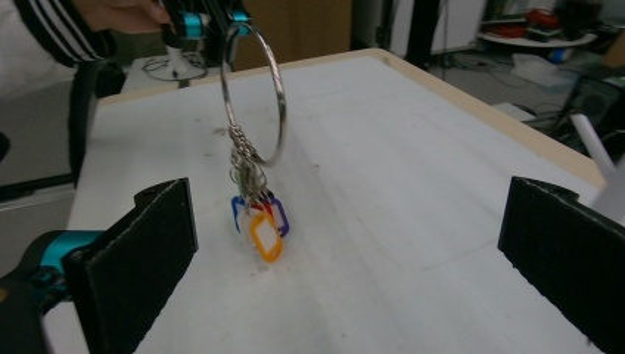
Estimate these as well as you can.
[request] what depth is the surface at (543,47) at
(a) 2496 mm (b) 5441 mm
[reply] (a) 2496 mm
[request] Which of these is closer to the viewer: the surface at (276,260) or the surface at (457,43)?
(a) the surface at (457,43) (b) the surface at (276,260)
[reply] (b) the surface at (276,260)
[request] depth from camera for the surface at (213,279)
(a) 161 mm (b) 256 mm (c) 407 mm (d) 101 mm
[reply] (b) 256 mm
